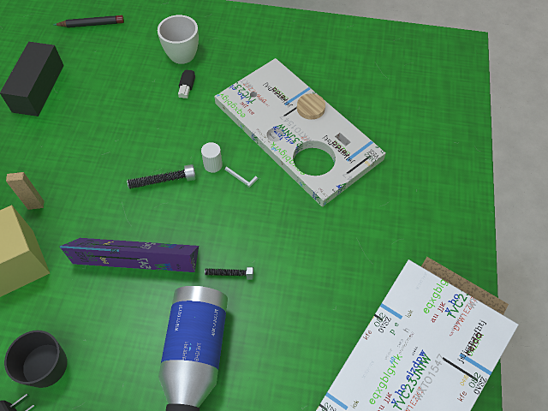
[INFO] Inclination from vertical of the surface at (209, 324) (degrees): 55
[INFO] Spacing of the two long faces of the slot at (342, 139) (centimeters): 0.9
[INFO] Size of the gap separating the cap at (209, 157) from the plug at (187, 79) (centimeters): 9.8
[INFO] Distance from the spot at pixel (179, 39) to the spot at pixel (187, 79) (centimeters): 7.5
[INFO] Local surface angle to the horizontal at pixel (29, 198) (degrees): 90
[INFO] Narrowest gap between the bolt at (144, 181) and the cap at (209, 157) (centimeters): 1.2
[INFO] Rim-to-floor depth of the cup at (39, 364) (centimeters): 3.1
